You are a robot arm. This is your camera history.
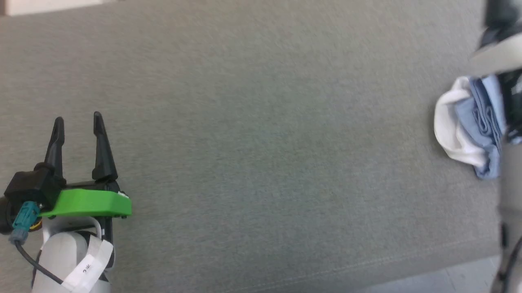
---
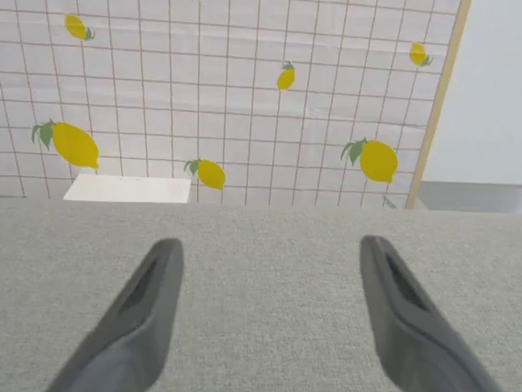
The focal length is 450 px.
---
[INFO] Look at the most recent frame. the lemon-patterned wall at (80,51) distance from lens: 77.3 centimeters
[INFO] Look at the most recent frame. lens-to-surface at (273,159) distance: 89.7 centimeters
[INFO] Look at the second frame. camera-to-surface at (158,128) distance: 84.8 centimeters
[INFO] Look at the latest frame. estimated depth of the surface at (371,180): 93.5 centimeters
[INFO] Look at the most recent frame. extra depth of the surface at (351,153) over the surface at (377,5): 12.6 centimeters
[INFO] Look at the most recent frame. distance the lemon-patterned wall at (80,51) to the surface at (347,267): 66.6 centimeters
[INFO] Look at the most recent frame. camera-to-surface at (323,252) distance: 32.2 centimeters
